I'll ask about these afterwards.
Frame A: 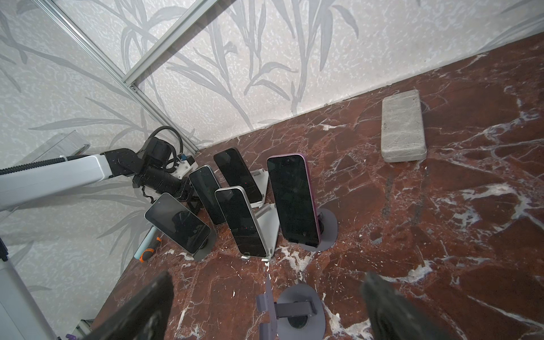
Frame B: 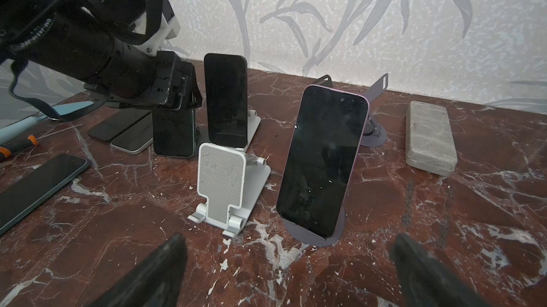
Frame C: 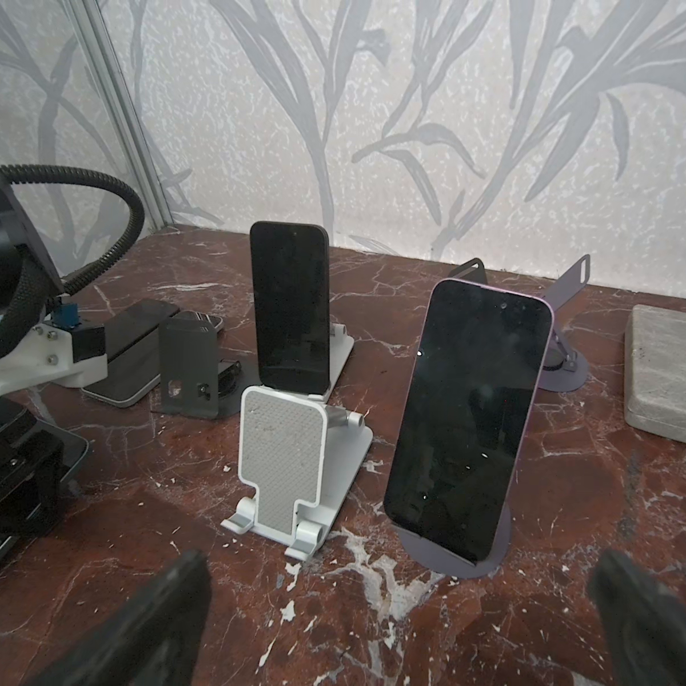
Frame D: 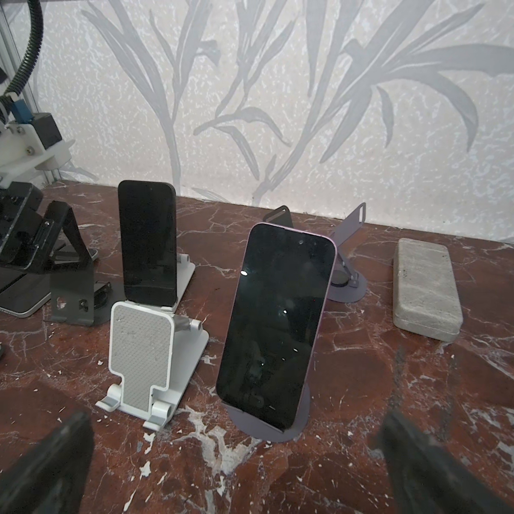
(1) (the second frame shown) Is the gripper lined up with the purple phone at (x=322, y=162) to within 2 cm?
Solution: No.
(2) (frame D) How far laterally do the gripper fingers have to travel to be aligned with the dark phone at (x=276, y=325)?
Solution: Maybe 3.2 cm to the right.
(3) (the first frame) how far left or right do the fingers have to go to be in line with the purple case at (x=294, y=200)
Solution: 4.4 cm to the right, roughly.
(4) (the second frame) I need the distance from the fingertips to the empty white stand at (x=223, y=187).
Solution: Around 17.8 cm to the empty white stand at (x=223, y=187).
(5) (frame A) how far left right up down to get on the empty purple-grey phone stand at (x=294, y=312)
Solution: Go 4.1 cm to the right and 20.6 cm down.
